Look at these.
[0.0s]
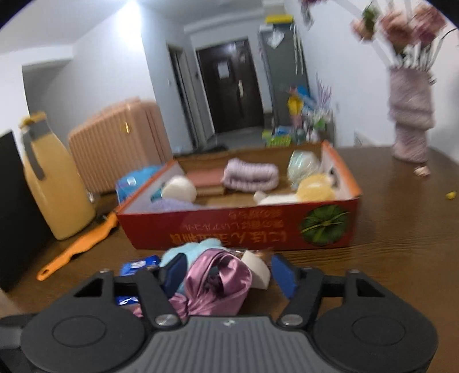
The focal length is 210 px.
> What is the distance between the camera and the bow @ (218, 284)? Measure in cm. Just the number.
18.0
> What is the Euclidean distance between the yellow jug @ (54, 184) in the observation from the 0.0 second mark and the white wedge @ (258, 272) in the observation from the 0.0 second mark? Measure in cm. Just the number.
47.4
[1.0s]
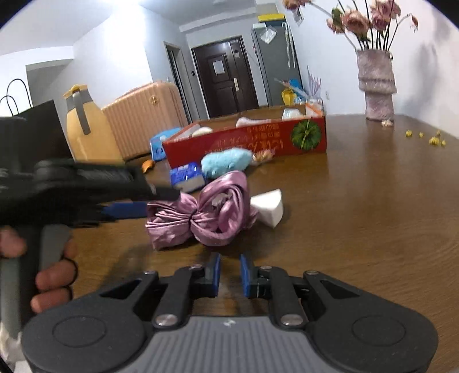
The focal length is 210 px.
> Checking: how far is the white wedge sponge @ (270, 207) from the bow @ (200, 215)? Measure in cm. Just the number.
7.0
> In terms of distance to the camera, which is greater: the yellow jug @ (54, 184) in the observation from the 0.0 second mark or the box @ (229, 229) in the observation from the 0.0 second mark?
yellow jug
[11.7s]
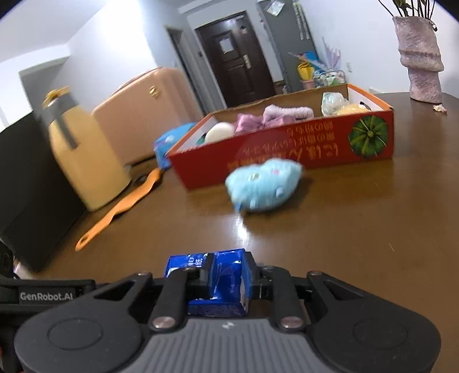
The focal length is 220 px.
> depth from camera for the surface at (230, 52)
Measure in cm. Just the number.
409.3
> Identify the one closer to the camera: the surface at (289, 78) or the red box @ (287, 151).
red box @ (287, 151)
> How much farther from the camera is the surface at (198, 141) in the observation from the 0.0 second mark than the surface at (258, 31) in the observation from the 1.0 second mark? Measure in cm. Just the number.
164.8
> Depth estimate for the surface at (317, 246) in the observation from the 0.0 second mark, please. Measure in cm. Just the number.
24.2
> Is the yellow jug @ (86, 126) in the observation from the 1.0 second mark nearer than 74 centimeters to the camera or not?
yes
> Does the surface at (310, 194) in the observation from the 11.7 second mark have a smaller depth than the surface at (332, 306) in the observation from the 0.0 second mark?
no
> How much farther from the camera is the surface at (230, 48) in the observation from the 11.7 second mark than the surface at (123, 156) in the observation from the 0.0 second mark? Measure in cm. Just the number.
352.7
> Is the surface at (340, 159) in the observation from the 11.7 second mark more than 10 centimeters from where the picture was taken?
yes
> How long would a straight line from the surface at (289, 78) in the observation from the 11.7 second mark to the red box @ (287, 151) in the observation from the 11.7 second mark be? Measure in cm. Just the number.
292.1
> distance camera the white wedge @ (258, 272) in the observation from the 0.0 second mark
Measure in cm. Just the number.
20.8
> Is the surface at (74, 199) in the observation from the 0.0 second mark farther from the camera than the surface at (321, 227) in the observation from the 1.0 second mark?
yes
